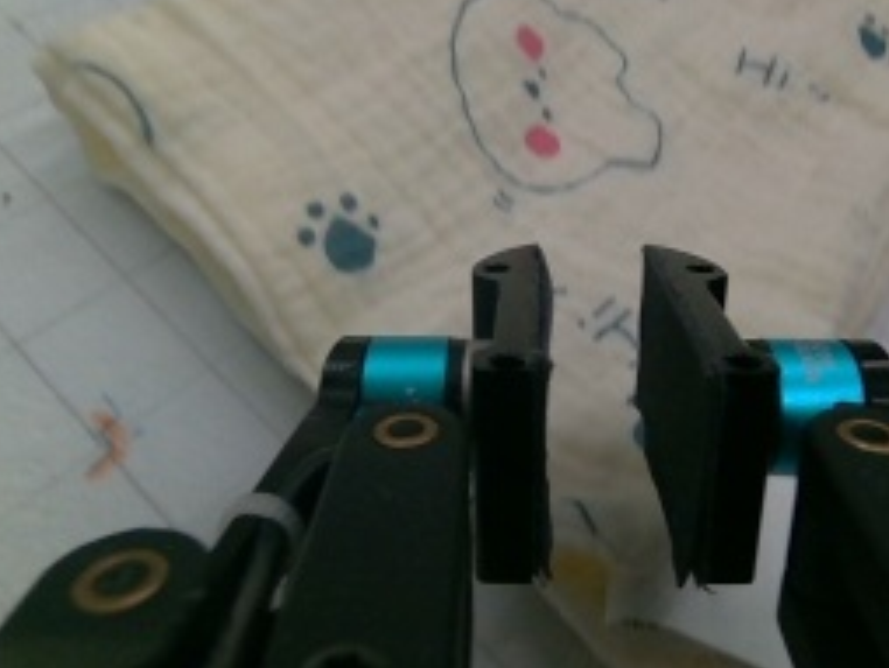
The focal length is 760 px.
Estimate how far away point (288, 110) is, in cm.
14.3
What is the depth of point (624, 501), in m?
0.097
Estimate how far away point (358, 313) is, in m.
0.120
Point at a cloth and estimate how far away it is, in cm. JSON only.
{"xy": [624, 54], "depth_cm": 18.5}
